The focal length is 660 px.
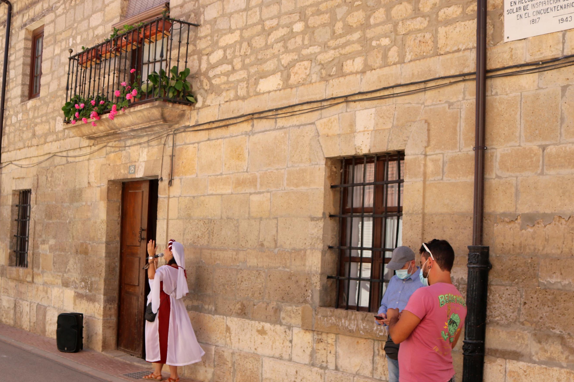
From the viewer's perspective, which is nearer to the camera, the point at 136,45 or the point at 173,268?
the point at 173,268

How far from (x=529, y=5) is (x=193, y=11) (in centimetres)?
444

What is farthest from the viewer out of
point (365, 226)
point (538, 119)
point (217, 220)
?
point (217, 220)

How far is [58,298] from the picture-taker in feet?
35.1

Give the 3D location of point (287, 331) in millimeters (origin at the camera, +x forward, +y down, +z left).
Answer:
(6690, 1423, -2)

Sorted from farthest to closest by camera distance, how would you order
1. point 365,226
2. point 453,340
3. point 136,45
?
point 136,45, point 365,226, point 453,340

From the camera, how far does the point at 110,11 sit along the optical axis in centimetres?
1015

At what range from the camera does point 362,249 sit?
6294 mm

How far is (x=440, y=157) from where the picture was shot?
223 inches

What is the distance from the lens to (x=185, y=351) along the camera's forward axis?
7.36 m

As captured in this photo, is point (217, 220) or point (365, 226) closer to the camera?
point (365, 226)

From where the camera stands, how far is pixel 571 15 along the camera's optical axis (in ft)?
16.4

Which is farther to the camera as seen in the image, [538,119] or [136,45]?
[136,45]

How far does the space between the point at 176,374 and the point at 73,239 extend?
391 cm

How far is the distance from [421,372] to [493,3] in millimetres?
3111

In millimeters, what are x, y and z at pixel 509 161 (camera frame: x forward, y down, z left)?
(5215, -223, -1683)

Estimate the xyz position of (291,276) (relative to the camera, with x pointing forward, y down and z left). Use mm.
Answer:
(6732, 869, -45)

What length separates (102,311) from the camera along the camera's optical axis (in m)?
9.56

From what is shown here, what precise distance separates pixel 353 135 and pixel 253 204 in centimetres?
151

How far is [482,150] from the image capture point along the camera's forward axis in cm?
530

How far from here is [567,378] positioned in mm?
4755

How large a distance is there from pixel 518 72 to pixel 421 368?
8.48 feet

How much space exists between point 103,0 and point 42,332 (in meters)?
5.60
